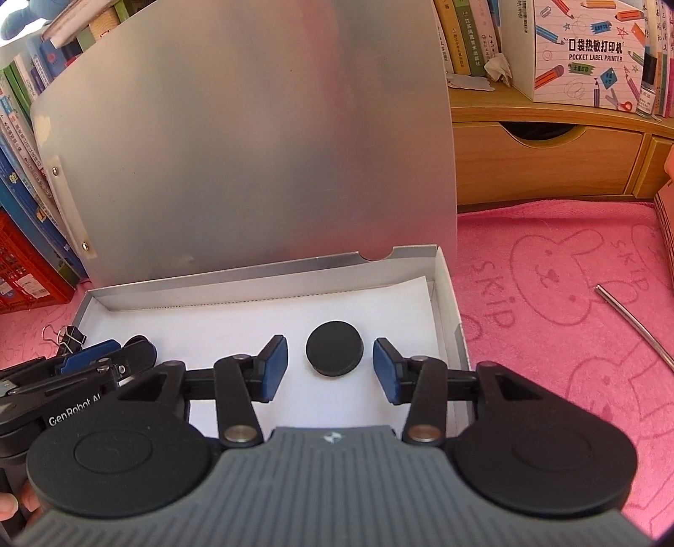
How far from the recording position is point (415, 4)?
0.115 m

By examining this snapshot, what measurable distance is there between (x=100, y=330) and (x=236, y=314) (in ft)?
0.492

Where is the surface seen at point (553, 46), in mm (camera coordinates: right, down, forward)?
(147, -148, 130)

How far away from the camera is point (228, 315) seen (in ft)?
0.697

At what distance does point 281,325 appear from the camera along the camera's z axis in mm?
199

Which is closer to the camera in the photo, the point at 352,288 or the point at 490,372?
the point at 490,372

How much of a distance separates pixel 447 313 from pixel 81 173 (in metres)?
0.281

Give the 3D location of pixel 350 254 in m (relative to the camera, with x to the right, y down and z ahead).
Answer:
(0.010, -0.007, 0.184)

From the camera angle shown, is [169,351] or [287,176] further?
[169,351]

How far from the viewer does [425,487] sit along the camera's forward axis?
0.134 ft

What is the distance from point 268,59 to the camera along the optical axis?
141 millimetres

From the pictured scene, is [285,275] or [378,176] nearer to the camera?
[378,176]

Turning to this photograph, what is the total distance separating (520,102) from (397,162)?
0.365 ft

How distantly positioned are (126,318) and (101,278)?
0.048 meters

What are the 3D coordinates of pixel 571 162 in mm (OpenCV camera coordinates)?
(185, -82, 181)

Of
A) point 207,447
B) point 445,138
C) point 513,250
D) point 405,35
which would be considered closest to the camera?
point 207,447

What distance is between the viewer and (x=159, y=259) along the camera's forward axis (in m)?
0.222

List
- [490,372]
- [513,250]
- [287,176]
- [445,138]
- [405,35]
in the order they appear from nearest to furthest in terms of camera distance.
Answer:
[490,372] < [405,35] < [445,138] < [287,176] < [513,250]

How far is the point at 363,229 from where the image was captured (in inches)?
7.50

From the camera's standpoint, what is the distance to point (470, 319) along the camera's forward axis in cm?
17.9

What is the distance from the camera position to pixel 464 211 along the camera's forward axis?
0.220m

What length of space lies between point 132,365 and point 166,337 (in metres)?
0.056

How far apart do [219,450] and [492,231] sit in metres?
0.227
